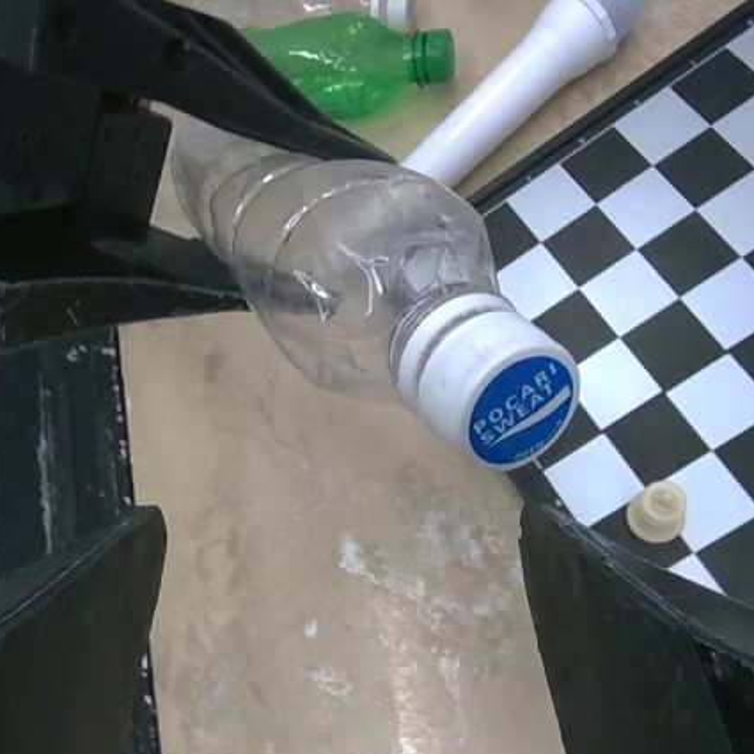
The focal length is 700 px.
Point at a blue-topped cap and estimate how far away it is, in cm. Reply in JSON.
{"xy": [510, 400], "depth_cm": 13.1}
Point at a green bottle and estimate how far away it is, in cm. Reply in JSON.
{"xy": [341, 62], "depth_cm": 43.9}
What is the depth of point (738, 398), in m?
0.33
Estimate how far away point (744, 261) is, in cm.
34.8
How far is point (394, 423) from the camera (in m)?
0.41
